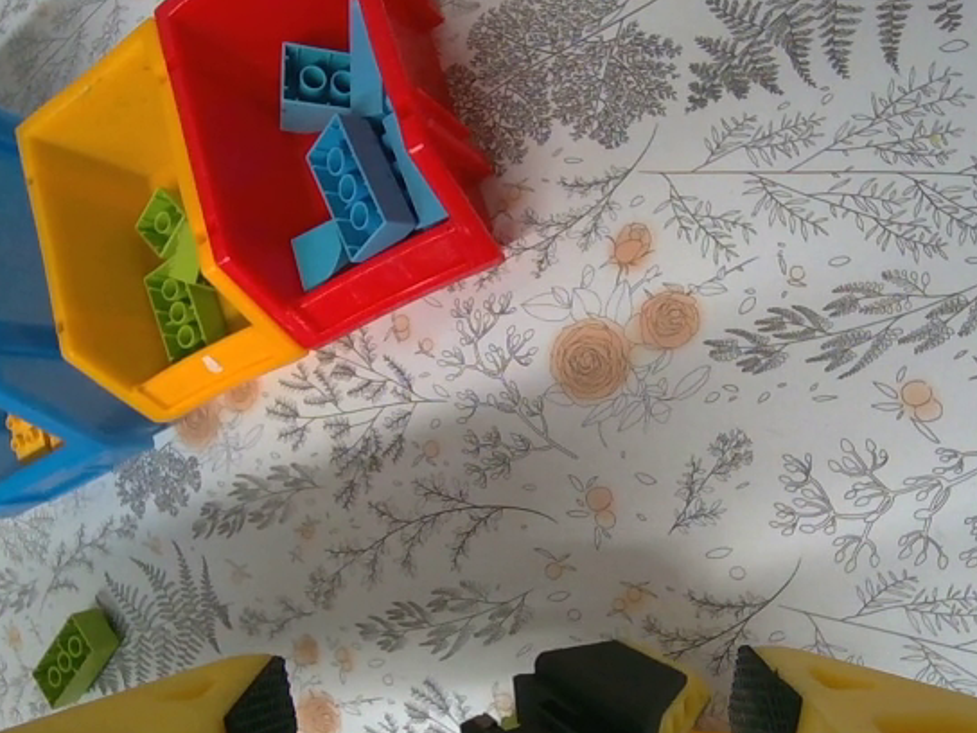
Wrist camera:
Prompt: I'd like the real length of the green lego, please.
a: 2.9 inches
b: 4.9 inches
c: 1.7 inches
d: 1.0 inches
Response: a

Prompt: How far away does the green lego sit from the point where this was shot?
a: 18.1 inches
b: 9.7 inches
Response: a

